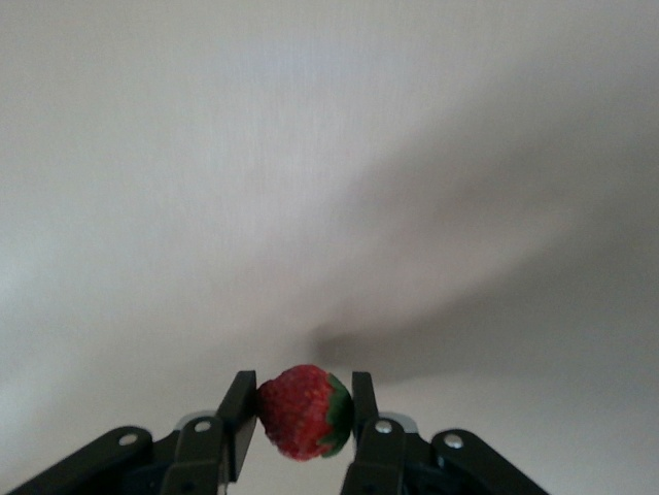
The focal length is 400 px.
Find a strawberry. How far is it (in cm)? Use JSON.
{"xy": [305, 404], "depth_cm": 13.2}
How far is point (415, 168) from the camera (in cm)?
16.3
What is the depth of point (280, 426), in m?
0.134
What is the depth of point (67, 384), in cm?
23.4
